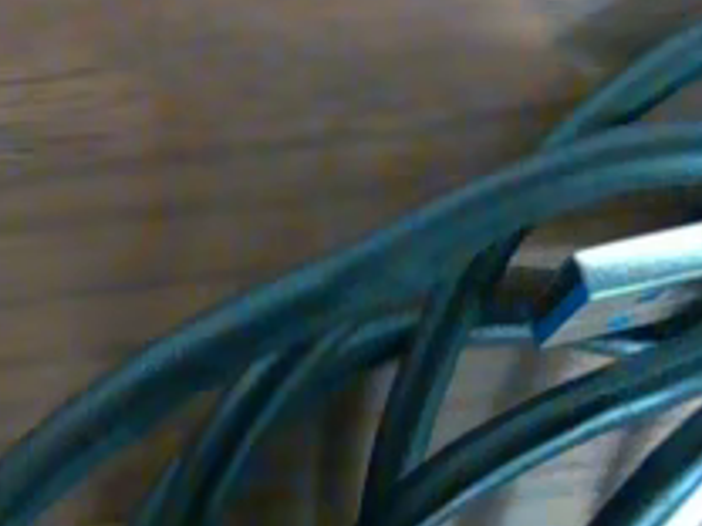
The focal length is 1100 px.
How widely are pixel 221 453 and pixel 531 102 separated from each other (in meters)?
0.042

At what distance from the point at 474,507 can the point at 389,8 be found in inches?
1.84

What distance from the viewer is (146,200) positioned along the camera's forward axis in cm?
9.6

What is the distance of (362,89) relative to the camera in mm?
100

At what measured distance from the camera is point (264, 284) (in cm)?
9.7

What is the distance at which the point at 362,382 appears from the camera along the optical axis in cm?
10.1

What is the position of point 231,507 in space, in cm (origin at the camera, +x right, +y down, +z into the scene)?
(-1.1, 2.3, 10.0)

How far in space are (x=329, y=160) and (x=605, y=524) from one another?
0.041 metres

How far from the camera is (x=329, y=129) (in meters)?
0.099

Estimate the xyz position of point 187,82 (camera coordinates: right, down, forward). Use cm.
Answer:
(-1.4, -1.6, 9.6)

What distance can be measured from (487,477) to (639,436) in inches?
0.81

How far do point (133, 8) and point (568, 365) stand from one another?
0.051 m

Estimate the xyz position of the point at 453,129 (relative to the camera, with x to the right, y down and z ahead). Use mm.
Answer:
(9, -12, 102)

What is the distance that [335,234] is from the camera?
3.96 inches

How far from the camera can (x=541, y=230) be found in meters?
0.104

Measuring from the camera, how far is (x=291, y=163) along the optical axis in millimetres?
99

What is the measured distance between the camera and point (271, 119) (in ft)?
0.321
